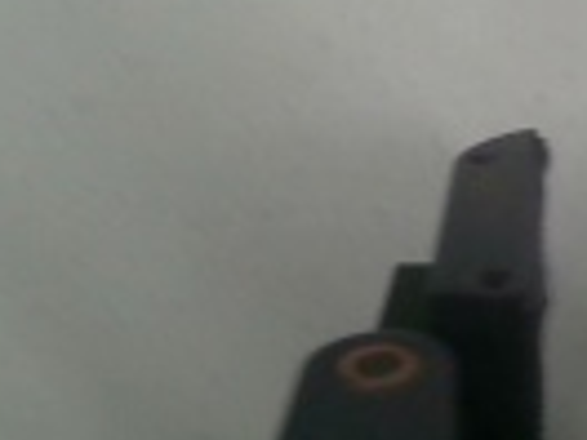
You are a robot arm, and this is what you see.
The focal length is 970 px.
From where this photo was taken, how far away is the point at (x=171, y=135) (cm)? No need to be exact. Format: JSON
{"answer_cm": 15}
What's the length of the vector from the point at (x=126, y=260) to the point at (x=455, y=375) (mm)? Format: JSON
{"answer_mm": 91}
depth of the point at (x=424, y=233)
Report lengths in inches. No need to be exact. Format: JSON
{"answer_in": 5}
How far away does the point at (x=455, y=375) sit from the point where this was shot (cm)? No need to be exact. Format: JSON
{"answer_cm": 7}
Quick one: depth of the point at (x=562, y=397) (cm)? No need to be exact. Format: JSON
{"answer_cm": 13}
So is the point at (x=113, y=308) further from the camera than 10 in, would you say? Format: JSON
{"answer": false}
